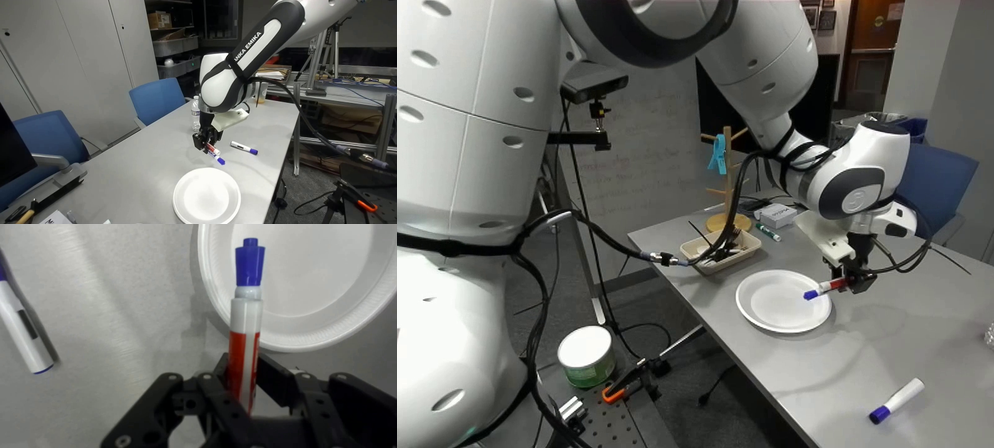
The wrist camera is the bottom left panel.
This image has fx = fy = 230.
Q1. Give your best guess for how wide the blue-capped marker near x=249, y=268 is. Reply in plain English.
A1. 0.018 m, roughly.

